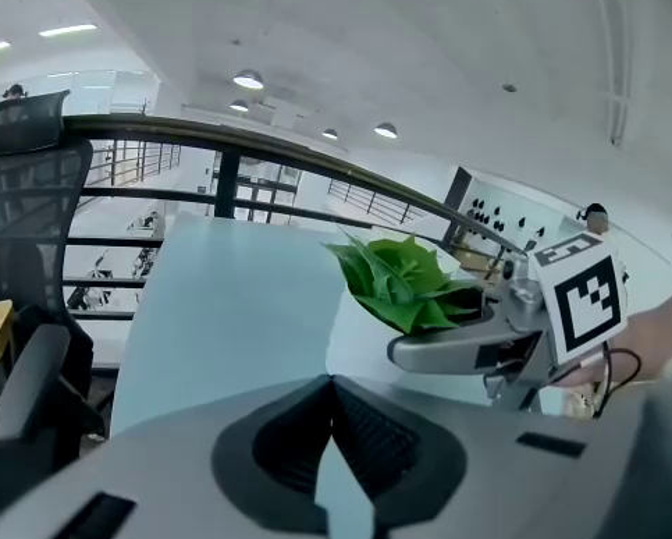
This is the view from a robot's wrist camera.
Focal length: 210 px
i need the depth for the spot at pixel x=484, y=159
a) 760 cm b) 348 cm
b) 348 cm
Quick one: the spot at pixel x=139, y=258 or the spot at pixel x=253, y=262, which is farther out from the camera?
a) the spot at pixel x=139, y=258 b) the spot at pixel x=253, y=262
a) the spot at pixel x=139, y=258
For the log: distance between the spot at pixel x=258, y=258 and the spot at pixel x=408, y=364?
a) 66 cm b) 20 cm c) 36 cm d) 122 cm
c) 36 cm
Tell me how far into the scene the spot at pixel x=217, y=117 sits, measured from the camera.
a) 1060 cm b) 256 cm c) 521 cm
c) 521 cm
